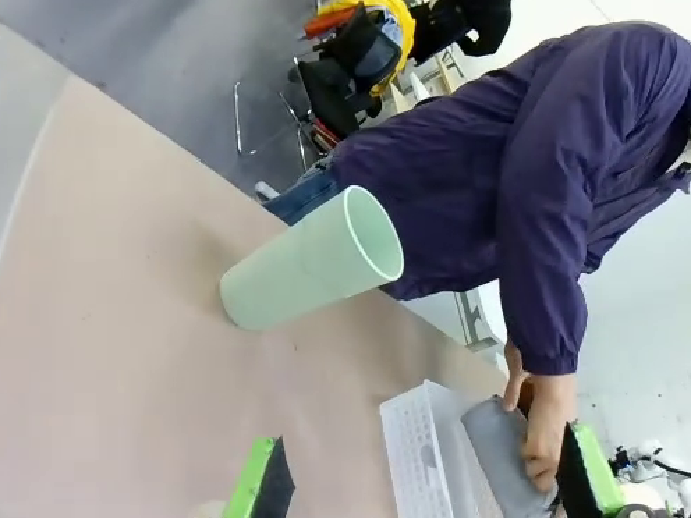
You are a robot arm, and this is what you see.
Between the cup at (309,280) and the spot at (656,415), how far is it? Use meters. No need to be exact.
3.58 meters
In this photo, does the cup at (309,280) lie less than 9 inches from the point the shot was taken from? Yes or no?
no
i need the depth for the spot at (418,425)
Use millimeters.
585 millimeters
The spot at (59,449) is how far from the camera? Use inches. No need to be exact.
11 inches
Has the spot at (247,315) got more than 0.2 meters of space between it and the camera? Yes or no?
yes
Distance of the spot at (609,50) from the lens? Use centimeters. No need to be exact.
58 centimeters
